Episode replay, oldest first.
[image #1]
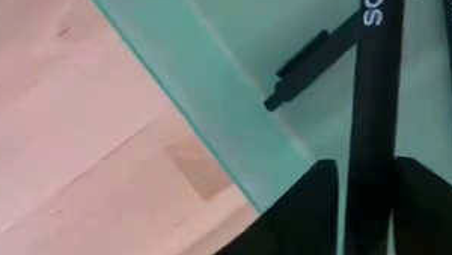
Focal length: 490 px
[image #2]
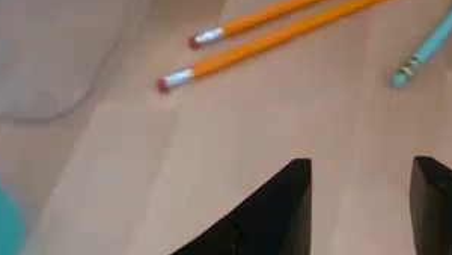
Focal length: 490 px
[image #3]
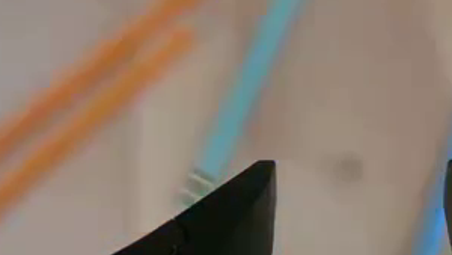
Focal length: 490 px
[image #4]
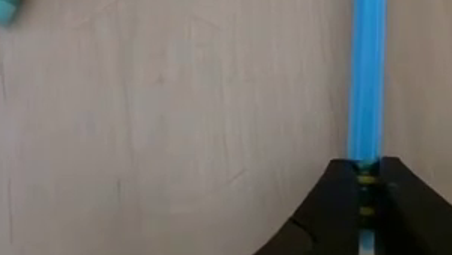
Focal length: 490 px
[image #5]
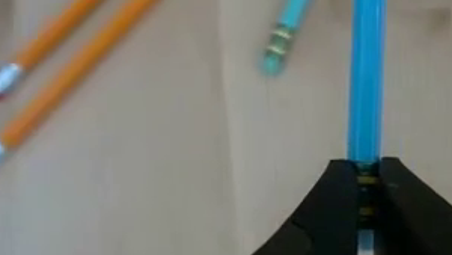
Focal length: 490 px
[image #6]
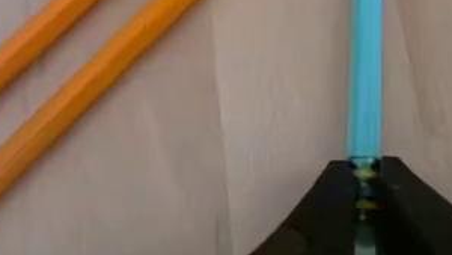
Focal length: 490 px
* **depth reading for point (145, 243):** 0.102 meters
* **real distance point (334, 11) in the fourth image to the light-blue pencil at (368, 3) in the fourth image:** 0.008 meters
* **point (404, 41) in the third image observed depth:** 0.219 meters
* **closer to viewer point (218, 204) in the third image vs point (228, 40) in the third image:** point (218, 204) in the third image
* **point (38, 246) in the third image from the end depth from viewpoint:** 0.116 meters
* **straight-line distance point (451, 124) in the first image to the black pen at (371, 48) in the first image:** 0.131 meters
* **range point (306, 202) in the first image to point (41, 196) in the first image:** 0.205 meters
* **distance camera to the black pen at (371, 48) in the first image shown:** 0.090 meters
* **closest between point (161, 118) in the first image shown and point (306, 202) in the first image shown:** point (306, 202) in the first image shown
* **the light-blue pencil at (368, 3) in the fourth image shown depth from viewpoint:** 0.103 meters
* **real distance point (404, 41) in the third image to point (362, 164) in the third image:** 0.064 meters
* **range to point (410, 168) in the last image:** 0.093 meters
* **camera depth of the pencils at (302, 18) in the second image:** 0.295 meters
